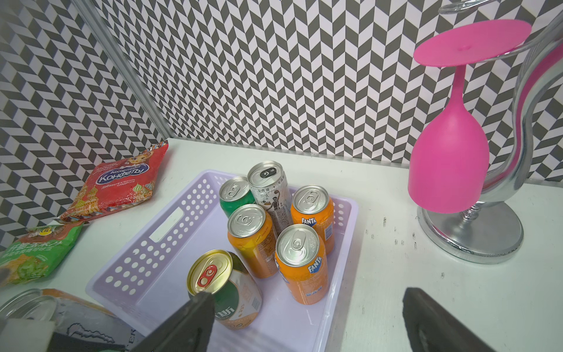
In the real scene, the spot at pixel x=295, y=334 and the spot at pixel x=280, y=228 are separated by 14 cm, point to point.
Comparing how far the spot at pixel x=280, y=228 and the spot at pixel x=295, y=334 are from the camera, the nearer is the spot at pixel x=295, y=334.
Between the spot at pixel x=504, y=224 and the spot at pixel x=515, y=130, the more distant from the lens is the spot at pixel x=504, y=224.
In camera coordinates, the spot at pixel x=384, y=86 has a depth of 41 cm.
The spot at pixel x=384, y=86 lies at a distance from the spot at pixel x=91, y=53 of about 78 cm.
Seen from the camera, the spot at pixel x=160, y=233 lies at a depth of 40 cm.
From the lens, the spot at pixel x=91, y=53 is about 55 cm away.
